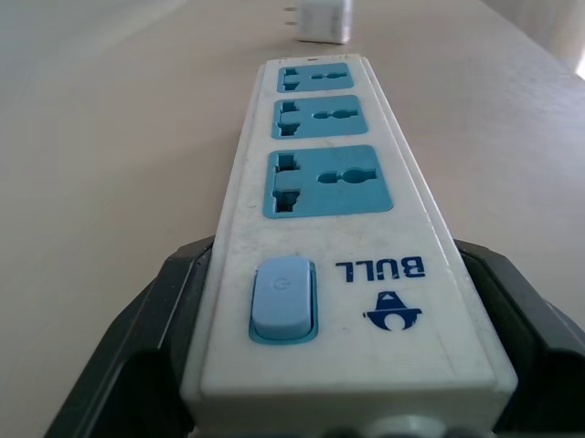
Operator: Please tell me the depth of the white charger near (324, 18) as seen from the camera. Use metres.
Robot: Around 0.292 m
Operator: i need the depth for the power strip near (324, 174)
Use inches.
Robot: Around 4.1 in
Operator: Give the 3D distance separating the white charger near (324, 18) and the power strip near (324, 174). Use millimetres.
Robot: Around 243 mm
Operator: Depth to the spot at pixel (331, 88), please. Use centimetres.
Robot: Around 15.2 cm
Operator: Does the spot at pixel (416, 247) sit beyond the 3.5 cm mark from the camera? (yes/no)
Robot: Yes
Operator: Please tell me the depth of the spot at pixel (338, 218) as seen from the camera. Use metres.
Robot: Around 0.088 m
